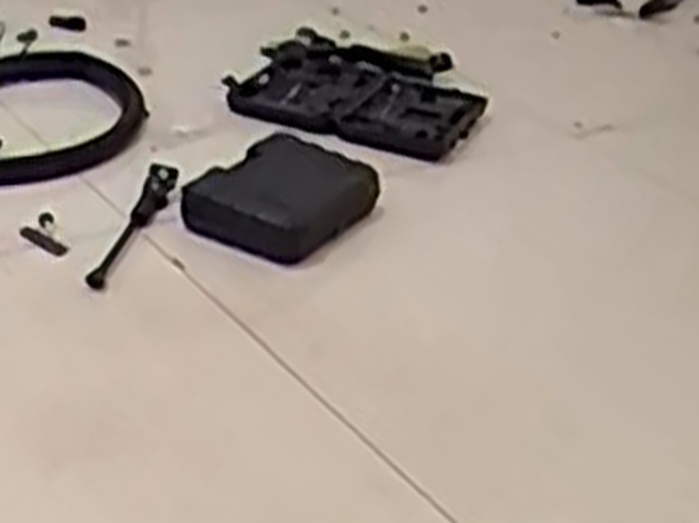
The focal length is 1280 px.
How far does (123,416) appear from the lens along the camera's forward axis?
51.47 inches

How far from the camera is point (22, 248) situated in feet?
4.990

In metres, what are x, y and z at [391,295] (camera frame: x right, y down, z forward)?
(0.053, 0.043, 1.613)

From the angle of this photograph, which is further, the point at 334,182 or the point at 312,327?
the point at 334,182

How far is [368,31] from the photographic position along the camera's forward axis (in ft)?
6.830

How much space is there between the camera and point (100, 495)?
3.951 ft

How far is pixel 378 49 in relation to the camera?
79.78 inches

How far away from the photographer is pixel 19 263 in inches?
59.07

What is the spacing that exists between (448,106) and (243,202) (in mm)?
424

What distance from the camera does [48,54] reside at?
194.1cm

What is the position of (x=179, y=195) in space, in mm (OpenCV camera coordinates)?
(-214, -82, 1608)

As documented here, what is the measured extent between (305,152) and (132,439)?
0.531m

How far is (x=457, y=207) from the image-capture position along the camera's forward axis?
1800 millimetres

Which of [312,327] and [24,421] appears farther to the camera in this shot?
[312,327]

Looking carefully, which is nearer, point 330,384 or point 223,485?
point 223,485

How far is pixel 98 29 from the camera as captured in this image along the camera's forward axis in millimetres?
2047

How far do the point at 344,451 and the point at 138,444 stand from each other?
0.684 ft

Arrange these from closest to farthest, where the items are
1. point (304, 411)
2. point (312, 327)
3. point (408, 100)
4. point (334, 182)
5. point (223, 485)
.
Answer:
point (223, 485)
point (304, 411)
point (312, 327)
point (334, 182)
point (408, 100)

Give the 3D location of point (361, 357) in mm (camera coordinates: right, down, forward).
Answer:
(13, 109, 1453)

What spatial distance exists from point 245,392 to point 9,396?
0.245 metres

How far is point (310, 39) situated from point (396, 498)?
3.367 feet

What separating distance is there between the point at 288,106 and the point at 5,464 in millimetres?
834

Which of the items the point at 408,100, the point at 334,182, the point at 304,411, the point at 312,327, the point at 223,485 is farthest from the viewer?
the point at 408,100
